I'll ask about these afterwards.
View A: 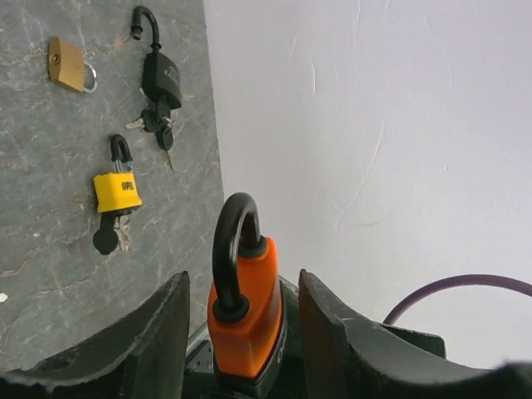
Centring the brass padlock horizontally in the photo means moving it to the right.
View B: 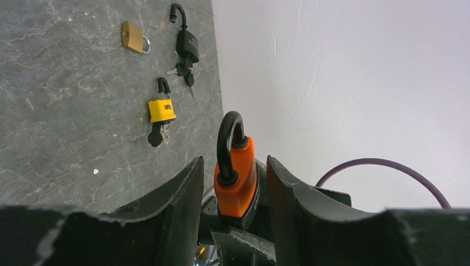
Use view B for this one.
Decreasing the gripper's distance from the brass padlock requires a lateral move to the left.
